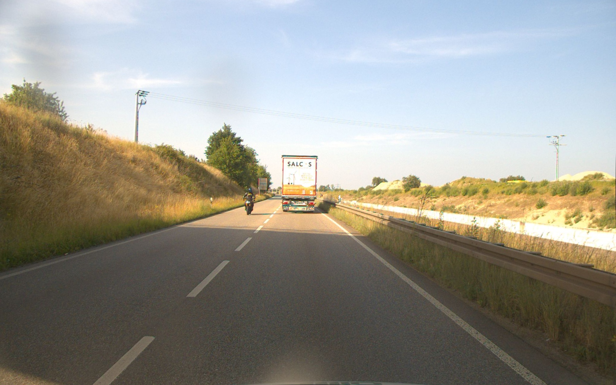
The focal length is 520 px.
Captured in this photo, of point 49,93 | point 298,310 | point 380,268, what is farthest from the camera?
point 49,93

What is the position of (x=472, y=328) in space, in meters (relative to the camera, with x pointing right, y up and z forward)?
(1.84, -1.53, 5.98)

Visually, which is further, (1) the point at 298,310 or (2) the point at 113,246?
(2) the point at 113,246

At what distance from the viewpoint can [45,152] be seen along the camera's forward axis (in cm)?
2533

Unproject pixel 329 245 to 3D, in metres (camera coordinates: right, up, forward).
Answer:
(0.50, -1.58, 15.40)

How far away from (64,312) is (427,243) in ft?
27.9

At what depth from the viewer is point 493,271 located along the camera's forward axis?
7.28 meters

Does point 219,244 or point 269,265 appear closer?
point 269,265

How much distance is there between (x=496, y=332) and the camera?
579 centimetres

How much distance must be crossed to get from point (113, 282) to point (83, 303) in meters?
1.61

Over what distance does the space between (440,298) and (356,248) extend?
6809 millimetres

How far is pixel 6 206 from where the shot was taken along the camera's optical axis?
16.8 m

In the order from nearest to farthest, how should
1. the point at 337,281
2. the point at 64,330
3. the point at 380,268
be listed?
the point at 64,330 → the point at 337,281 → the point at 380,268

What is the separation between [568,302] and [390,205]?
40.5 ft

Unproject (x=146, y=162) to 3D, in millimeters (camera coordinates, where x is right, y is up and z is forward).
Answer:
(-15152, 2357, 47206)

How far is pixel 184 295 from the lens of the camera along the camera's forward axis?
25.1ft

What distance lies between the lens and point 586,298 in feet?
19.4

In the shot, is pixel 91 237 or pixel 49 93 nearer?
pixel 91 237

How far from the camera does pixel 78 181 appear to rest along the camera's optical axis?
24785 mm

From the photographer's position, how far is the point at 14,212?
54.5 feet

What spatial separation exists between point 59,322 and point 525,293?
5.65 m

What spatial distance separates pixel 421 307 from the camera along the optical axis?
6.99 m

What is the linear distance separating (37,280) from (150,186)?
28198 millimetres
